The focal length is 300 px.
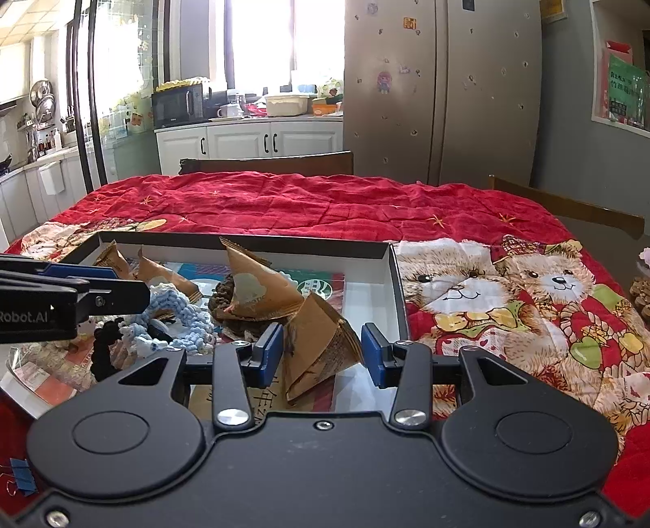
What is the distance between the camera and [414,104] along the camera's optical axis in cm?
113.2

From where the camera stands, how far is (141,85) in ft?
5.438

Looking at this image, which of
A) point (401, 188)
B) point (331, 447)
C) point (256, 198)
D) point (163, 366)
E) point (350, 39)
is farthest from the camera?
point (350, 39)

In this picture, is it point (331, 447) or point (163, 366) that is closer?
point (331, 447)

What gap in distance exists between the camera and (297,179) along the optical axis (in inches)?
19.92

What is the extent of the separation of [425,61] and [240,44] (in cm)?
154.1

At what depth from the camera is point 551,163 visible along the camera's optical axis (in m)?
1.016

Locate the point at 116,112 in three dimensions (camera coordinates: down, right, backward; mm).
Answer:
(-963, -1390, -1519)

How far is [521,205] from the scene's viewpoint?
1.417 feet

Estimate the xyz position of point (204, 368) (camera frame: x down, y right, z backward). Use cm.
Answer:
(3.4, -3.6, -8.2)

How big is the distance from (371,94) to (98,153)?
162.9cm

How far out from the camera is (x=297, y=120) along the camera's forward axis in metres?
1.608

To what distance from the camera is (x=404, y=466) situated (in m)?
0.042

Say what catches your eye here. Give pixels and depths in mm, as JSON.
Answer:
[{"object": "microwave", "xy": [178, 103], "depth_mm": 1680}, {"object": "tall steel fridge", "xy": [442, 94], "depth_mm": 1081}, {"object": "brown pyramid packet", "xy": [317, 345], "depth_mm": 152}, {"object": "red teddy-bear cloth", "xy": [326, 204], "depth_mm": 428}]

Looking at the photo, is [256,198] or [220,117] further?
[220,117]

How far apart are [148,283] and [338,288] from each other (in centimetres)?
15.0

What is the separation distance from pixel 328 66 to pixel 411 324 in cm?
208.5

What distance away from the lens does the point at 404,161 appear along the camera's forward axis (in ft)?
4.113
